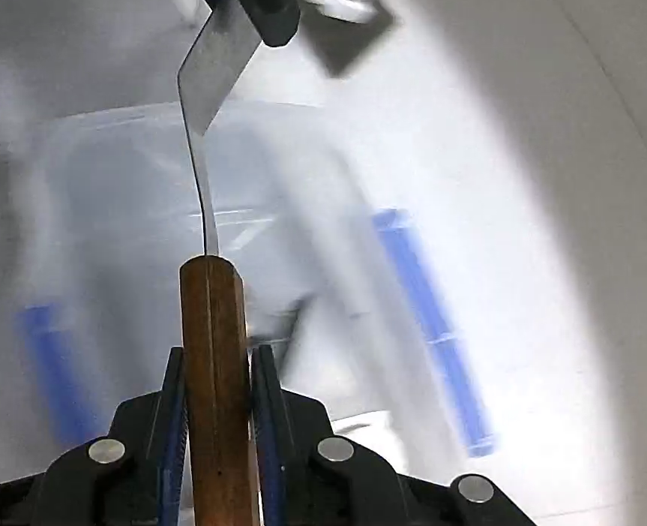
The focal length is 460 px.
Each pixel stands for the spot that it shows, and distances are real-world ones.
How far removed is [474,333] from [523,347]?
0.06 meters

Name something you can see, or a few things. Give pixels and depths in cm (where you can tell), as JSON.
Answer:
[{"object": "blurred clear bin", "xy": [127, 175]}, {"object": "spatula", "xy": [223, 445], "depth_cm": 11.1}]

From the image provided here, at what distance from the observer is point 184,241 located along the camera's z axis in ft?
1.36

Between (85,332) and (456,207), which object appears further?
(456,207)

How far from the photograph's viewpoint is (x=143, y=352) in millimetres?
353

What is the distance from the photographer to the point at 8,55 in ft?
1.15

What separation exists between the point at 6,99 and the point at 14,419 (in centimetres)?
29.6

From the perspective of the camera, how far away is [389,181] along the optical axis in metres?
0.52

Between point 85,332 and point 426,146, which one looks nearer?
point 85,332

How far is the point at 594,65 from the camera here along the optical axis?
350mm

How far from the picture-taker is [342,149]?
545 mm

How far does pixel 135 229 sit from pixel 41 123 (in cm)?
14.1

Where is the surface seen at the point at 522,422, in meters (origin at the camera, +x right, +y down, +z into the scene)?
(0.243, 0.185, 0.486)

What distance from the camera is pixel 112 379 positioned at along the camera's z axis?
0.33 m

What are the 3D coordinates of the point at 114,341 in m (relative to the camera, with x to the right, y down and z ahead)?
(-0.167, 0.066, 0.341)

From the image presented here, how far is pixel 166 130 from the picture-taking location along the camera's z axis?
444 mm

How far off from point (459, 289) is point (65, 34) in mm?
526
